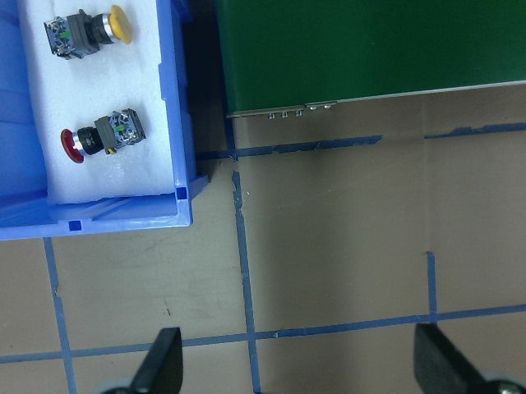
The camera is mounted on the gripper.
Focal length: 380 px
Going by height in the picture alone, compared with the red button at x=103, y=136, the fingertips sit lower.
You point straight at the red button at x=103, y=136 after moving 18.5 centimetres left and 9.5 centimetres up.
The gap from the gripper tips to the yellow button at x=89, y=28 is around 38.0 centimetres.
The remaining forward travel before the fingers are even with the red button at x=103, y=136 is 25.1 centimetres.
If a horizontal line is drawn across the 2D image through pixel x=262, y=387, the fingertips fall above it.
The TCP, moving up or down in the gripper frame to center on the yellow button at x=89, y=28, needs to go 20.5 centimetres up.
